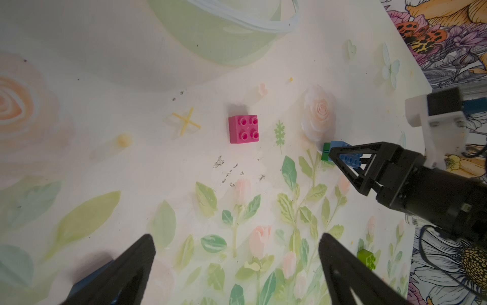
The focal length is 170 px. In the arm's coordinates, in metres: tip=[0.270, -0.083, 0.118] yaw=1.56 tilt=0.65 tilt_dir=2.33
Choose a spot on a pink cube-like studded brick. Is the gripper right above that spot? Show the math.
Pink cube-like studded brick: pixel (242, 124)
Going straight down, the gripper lands at: (191, 192)
Gap right in the image ≈ 0.057 m
Gap up in the image ≈ 0.073 m
Image right, in the arm's axes = (cos(yaw), sin(yaw)) = (cos(1.56), sin(1.56)) = (0.011, 1.000)
Image up, in the arm's axes = (-sin(yaw), cos(yaw)) = (-1.000, 0.011)
Move = gap right × image right + gap up × image up = 0.057 × (0.011, 1.000) + 0.073 × (-1.000, 0.011) = (-0.072, 0.058) m
Goal = tip + move = (0.270, -0.083) + (-0.072, 0.058) = (0.198, -0.025) m
Distance to move = √((-0.072)² + 0.058²) = 0.092 m
Lined up (within 0.02 m)? 0.092 ≥ 0.02, so no
